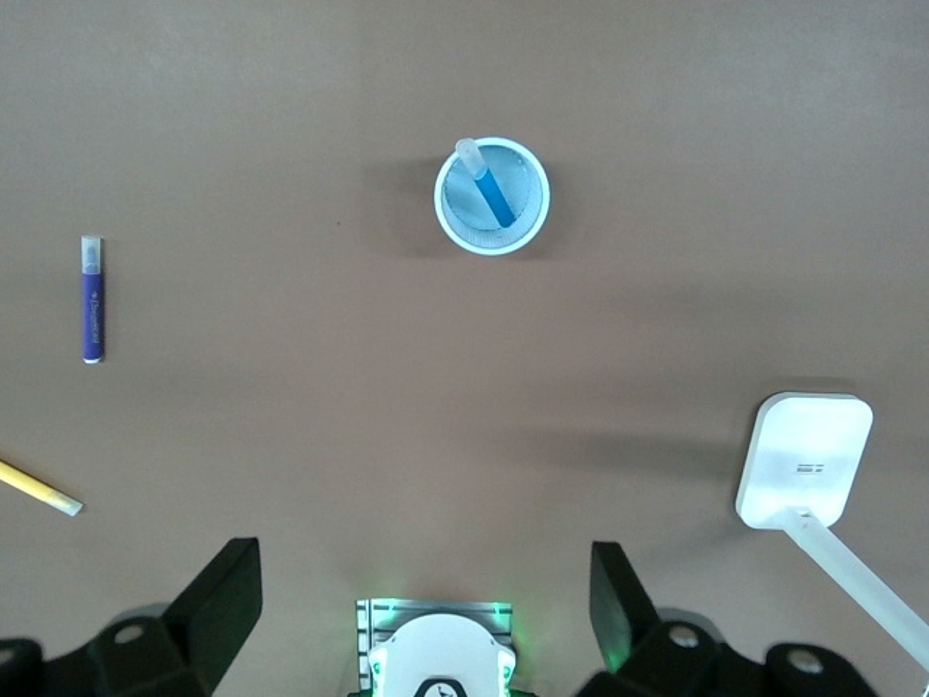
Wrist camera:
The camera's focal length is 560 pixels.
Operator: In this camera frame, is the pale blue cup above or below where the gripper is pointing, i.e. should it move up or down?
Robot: Up
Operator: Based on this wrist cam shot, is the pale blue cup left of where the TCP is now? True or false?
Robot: False
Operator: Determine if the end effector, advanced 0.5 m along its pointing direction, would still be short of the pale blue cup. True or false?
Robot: False
